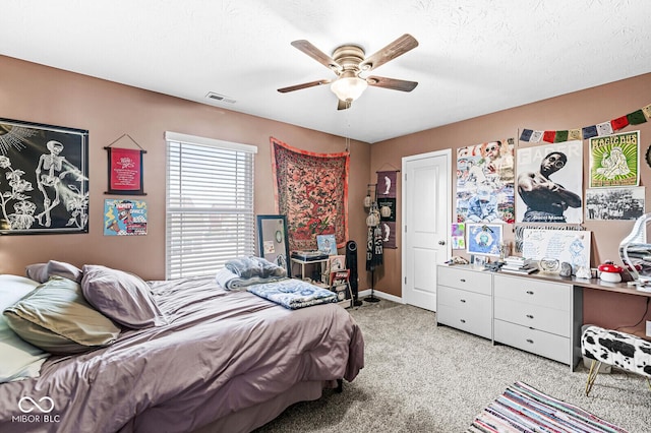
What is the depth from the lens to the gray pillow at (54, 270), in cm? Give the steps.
Opposite edges: (25, 272), (82, 271)
Real span across the line of sight ≈ 38.8 cm
Apparent span = √((82 − 25)² + (272 − 271)²) = 57 px
Focal length ≈ 300 px
Distance = focal length × real span / apparent span = 300 × 38.8 / 57 = 204.2 cm
